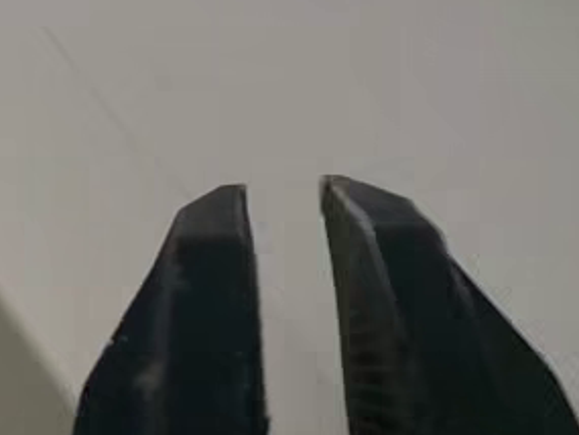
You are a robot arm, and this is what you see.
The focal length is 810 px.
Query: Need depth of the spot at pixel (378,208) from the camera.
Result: 8.6 centimetres
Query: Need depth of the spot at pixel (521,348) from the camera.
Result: 7.3 centimetres
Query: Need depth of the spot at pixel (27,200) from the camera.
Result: 23.4 centimetres
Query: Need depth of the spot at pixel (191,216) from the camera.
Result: 8.6 centimetres
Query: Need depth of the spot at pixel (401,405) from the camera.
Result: 6.7 centimetres
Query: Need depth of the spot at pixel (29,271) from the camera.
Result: 22.1 centimetres
